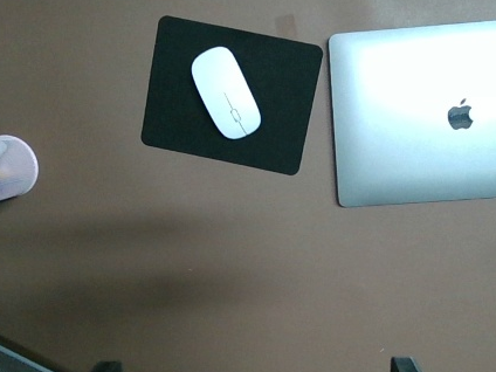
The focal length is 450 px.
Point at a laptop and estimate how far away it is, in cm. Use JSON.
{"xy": [456, 111], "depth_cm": 54.6}
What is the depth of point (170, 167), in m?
0.58
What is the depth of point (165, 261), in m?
0.60
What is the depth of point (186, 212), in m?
0.59
